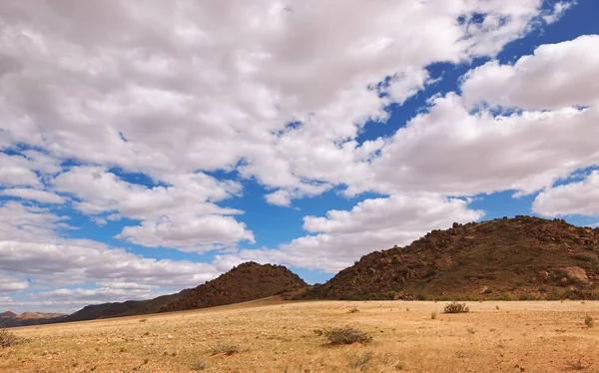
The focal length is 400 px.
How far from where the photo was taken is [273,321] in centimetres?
2877

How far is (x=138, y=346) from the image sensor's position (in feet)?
61.9

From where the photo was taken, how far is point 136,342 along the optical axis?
20344 mm

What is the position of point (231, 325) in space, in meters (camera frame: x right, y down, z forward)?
(-4.76, 9.69, 27.75)

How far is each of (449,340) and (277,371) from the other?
846 centimetres

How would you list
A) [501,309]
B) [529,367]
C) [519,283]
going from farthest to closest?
[519,283] → [501,309] → [529,367]

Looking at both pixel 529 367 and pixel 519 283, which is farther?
pixel 519 283

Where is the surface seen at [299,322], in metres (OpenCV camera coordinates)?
(0.03, 9.34, 27.33)

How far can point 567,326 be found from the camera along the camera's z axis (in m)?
19.5

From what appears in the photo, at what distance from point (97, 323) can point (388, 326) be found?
1471 inches

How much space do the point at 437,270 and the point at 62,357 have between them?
51.8m

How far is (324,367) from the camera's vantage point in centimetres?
1335

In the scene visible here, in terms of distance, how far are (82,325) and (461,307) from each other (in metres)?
36.8

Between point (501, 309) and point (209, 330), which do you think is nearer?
point (209, 330)

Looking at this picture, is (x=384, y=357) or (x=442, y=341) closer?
(x=384, y=357)

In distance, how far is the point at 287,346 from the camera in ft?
57.3

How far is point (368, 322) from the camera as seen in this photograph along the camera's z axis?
83.8 ft

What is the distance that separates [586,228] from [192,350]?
68.0 m

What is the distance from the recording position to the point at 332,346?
1712 centimetres

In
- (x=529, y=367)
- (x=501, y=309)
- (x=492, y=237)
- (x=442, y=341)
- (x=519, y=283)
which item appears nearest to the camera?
(x=529, y=367)

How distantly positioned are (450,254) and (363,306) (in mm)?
29472

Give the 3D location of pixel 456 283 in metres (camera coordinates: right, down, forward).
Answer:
(20.27, 12.55, 51.44)

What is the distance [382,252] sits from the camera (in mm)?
73375
